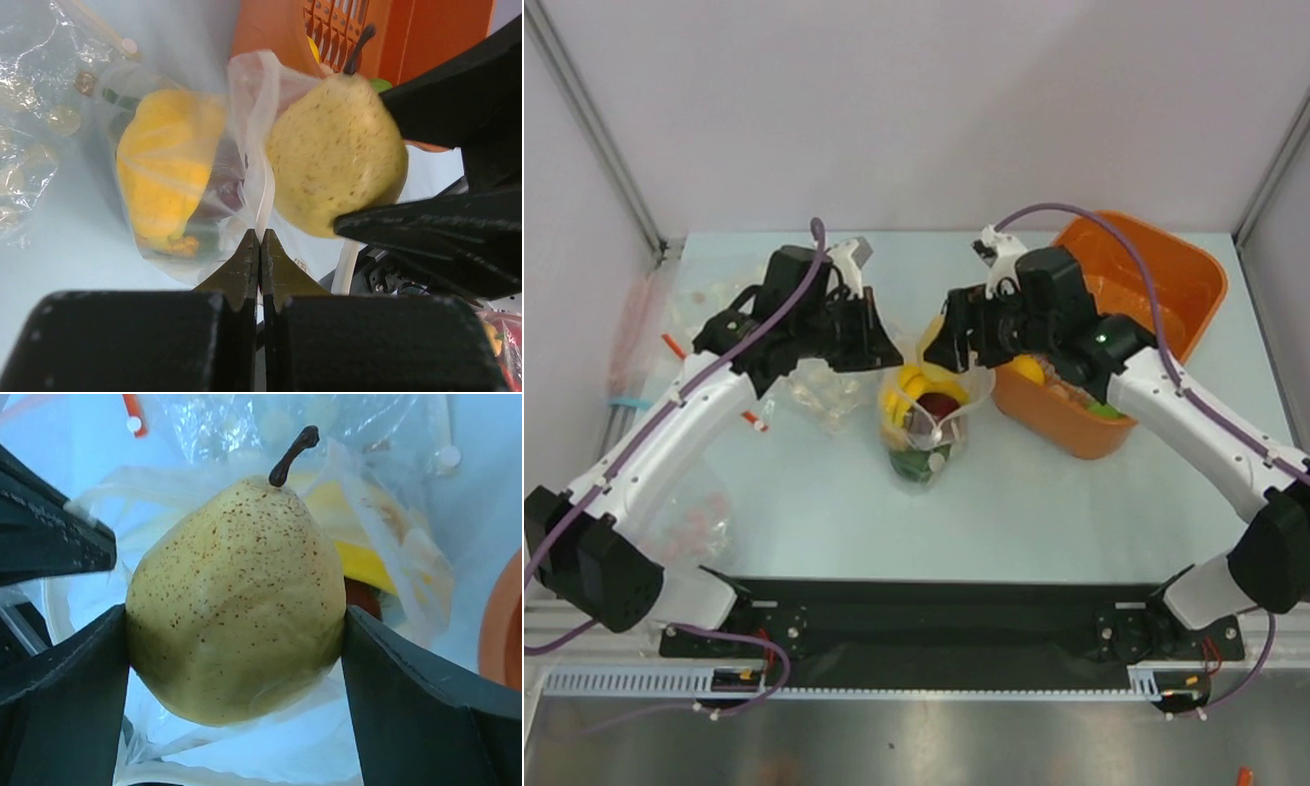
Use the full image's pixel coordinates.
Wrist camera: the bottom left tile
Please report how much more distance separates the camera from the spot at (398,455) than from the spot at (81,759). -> approx. 10.8 in
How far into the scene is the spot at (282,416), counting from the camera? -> approx. 16.0 in
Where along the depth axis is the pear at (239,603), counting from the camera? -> approx. 5.2 in
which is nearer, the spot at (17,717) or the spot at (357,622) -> the spot at (17,717)
